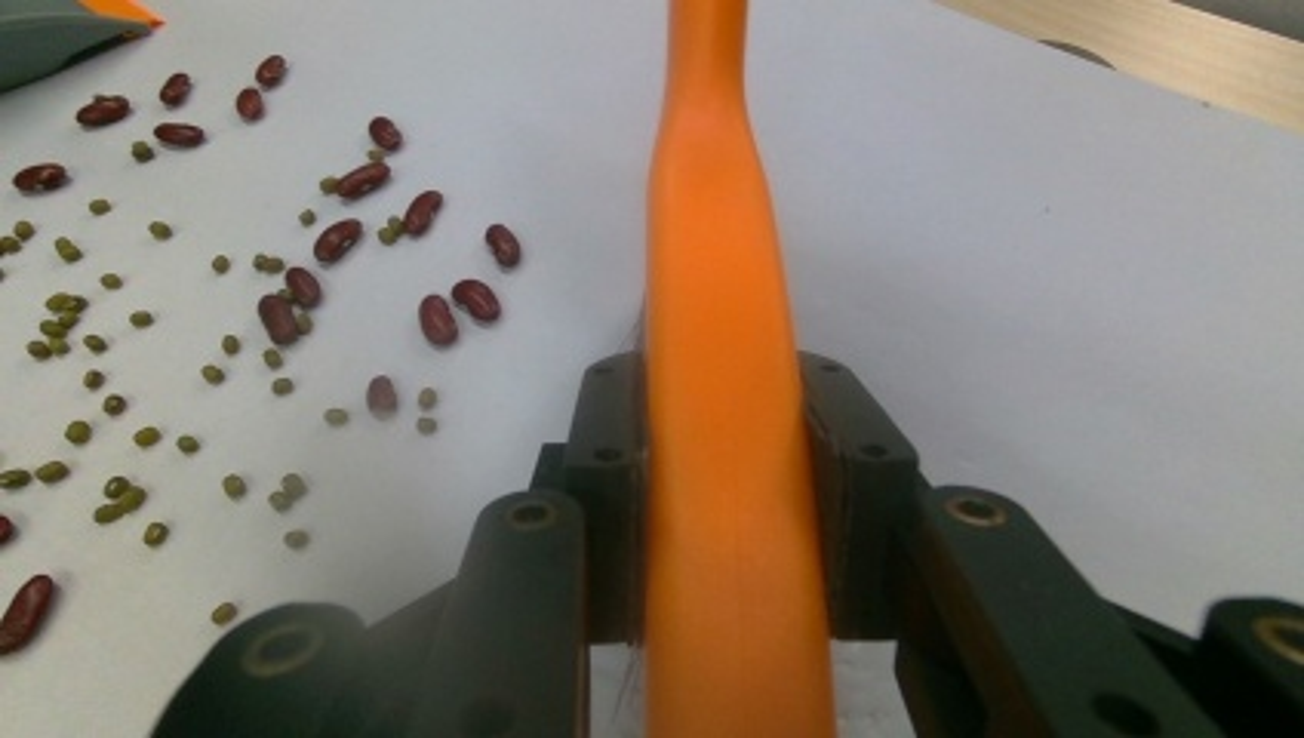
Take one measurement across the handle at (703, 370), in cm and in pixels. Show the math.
Actual size ≈ 2.0 cm
Opposite edges: (647, 372), (797, 367)
Size in pixels = √((797 - 647)² + (372 - 367)²) = 150 px
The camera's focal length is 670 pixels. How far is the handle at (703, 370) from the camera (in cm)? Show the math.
Distance = focal length × actual size / size in pixels = 670 × 2.0 / 150 = 8.9 cm
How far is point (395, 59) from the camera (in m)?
0.240
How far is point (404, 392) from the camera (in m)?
0.171
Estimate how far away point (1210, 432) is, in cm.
16.5
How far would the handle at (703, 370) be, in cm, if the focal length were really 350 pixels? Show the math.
Distance = focal length × actual size / size in pixels = 350 × 2.0 / 150 = 4.7 cm
